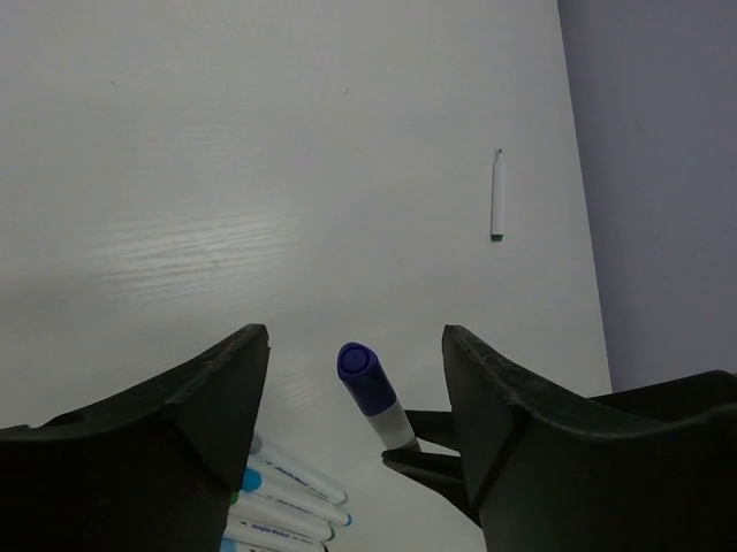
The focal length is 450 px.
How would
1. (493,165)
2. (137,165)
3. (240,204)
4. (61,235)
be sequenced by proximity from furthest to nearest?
(493,165), (240,204), (137,165), (61,235)

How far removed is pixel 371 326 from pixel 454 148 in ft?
0.714

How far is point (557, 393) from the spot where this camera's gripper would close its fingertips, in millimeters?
76

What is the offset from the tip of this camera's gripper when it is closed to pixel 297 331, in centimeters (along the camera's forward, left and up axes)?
(18.3, 4.9, -2.0)

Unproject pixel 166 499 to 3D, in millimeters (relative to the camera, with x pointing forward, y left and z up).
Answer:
(77, 36, -38)

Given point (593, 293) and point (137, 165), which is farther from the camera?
point (593, 293)

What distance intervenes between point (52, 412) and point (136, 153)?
15.1 centimetres

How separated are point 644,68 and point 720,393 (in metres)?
0.666

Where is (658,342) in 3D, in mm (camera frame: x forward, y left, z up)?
(695, -446, -93)

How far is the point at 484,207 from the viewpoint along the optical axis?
501 mm

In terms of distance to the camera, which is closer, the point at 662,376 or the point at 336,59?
the point at 336,59

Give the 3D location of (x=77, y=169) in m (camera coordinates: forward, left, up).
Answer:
(0.246, 0.162, 0.062)

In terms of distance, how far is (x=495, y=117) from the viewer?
0.529m

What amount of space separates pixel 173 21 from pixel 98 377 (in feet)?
0.738

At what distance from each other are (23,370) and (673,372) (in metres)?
0.794

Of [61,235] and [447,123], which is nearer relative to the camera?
[61,235]

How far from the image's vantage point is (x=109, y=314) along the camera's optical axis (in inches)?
9.91

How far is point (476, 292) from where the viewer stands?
1.578ft

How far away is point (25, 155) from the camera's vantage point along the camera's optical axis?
0.230 metres

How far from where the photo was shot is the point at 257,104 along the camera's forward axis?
322mm

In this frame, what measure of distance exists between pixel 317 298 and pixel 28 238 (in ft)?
0.596

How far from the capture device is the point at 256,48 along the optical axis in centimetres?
32.4

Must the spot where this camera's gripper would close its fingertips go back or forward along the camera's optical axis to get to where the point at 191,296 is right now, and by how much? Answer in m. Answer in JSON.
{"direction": "forward", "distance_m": 0.133}

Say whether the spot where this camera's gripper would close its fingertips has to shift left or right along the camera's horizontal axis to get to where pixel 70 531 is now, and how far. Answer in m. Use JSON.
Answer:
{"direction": "left", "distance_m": 0.033}

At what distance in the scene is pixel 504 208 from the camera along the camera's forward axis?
20.81 inches

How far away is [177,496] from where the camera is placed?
0.081 m

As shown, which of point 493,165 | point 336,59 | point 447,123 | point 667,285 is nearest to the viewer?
point 336,59
